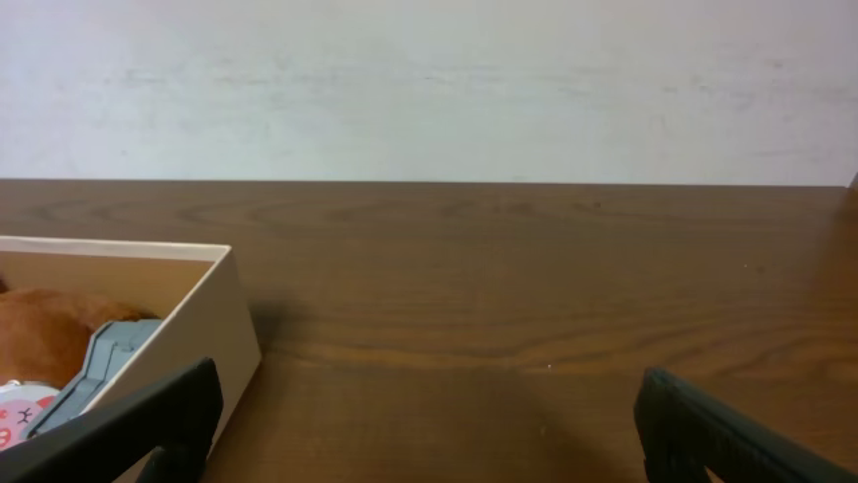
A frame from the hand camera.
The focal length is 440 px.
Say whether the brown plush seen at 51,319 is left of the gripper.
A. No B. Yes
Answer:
B. Yes
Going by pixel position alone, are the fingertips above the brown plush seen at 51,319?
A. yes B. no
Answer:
B. no
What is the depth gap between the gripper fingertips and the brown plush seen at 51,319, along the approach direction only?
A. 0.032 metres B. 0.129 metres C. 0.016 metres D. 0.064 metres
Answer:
B. 0.129 metres
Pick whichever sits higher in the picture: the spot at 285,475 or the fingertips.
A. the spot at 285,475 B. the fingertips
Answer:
B. the fingertips
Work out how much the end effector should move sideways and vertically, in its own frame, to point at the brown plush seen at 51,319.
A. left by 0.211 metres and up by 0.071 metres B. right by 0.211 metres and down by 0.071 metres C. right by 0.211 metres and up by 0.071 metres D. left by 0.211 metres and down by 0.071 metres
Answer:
D. left by 0.211 metres and down by 0.071 metres
